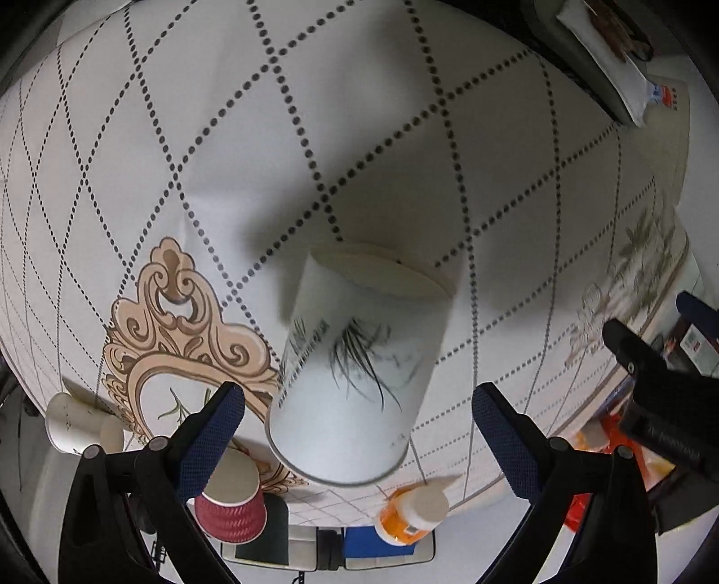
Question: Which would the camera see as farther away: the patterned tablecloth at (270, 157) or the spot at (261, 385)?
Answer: That's the spot at (261, 385).

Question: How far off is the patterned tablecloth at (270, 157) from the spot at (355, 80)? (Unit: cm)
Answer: I'd say 5 cm.

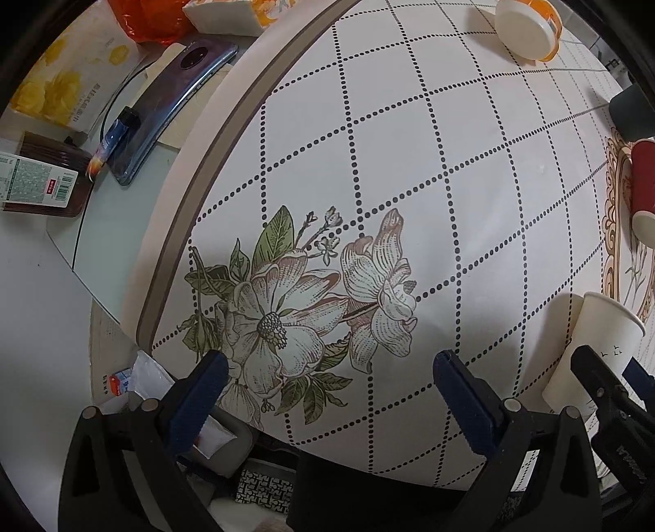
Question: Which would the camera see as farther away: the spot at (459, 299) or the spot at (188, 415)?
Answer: That's the spot at (459, 299).

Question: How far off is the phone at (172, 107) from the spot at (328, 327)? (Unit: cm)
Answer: I'd say 21 cm.

